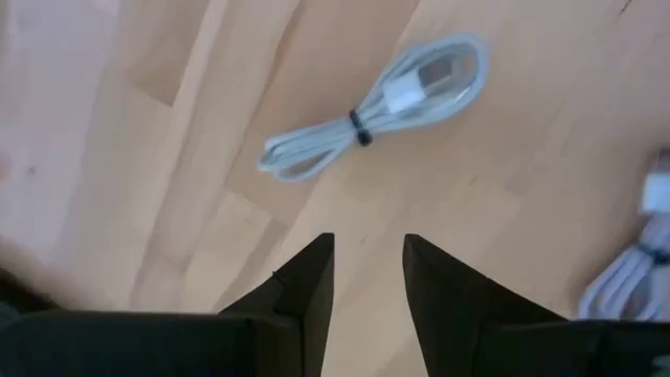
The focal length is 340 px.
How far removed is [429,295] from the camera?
3.23 inches

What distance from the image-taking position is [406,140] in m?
0.176

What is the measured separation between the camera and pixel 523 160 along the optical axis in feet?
0.550

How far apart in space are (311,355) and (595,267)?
0.569 ft

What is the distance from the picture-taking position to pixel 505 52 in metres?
0.157

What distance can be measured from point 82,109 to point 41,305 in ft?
0.546

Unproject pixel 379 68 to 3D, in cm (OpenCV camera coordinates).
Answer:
(2.1, -6.1, 17.0)

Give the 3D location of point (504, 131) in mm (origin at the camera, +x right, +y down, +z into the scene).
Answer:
(82, -29, 166)

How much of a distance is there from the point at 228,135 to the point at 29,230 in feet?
0.601

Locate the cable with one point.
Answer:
[378,105]

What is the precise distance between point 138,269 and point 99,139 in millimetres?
92

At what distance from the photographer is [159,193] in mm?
216

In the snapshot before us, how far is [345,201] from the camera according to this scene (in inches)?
7.57

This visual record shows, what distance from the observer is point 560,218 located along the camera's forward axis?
6.75 inches

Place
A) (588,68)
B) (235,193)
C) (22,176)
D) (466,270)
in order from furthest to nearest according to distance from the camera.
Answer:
1. (22,176)
2. (235,193)
3. (588,68)
4. (466,270)

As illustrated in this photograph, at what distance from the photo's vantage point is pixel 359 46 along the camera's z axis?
16.9cm

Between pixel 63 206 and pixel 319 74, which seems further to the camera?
pixel 63 206

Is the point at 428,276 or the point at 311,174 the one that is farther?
the point at 311,174
